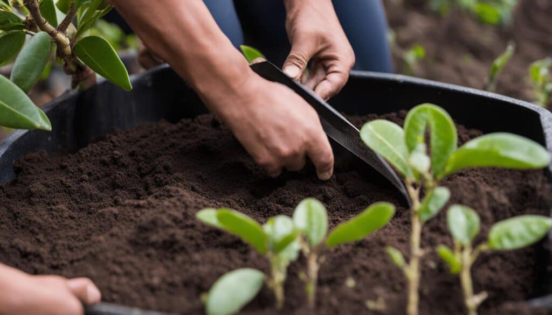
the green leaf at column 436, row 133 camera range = 82 cm
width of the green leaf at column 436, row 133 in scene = 5 cm
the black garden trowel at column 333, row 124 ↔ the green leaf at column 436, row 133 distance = 19 cm
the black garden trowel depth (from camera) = 98 cm
